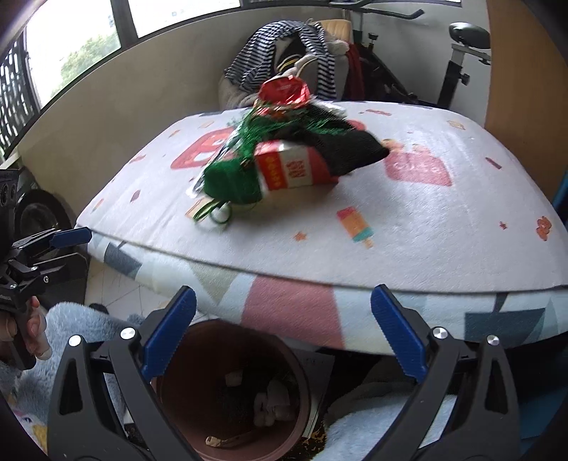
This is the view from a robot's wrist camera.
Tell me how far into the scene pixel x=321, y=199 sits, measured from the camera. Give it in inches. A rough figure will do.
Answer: Somewhere near 9 in.
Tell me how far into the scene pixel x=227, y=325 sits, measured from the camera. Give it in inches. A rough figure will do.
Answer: Somewhere near 12 in.
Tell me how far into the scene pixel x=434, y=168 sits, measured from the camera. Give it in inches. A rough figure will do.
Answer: Somewhere near 9 in.
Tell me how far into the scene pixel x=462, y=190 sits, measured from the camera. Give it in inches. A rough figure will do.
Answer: Somewhere near 8 in.
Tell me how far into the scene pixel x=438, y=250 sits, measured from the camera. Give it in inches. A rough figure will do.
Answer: Somewhere near 6 in.
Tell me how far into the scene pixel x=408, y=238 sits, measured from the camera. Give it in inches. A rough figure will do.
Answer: Somewhere near 7 in.
